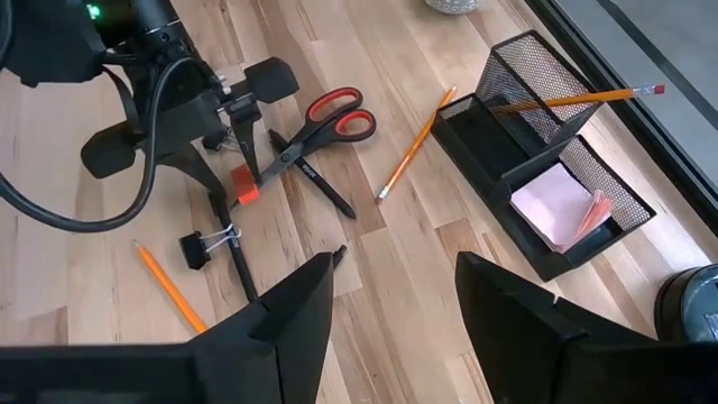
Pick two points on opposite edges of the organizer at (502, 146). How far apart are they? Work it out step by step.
Physical span ≈ 20.8 cm
Edge pixels: (483, 73), (612, 243)
Apparent span = √((612 - 483)² + (243 - 73)²) = 213 px
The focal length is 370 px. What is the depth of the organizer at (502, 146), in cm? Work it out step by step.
Distance from the camera = focal length × physical span / apparent span = 370 × 20.8 / 213 = 36.1 cm
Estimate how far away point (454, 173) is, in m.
0.397
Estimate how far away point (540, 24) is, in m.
0.496
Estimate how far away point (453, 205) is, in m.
0.381
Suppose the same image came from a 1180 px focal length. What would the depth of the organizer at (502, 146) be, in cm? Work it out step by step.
Distance from the camera = focal length × physical span / apparent span = 1180 × 20.8 / 213 = 115.2 cm
